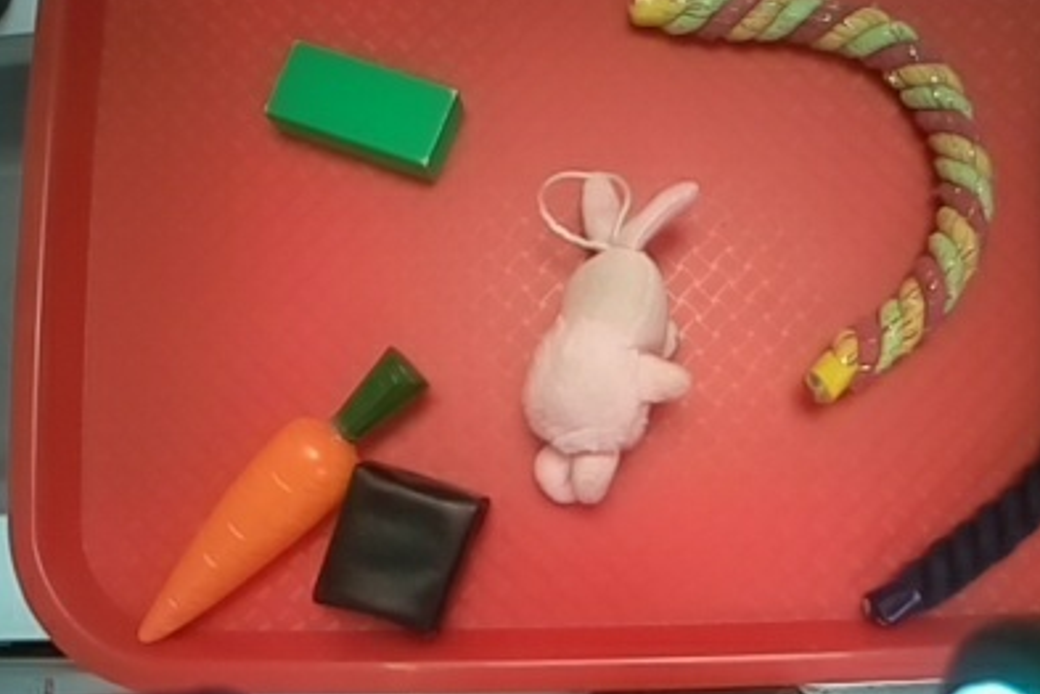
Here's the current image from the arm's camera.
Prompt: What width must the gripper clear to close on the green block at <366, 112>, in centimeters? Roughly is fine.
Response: 3

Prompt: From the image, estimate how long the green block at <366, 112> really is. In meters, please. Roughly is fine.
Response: 0.06

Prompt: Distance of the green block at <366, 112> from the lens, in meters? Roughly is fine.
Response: 0.28

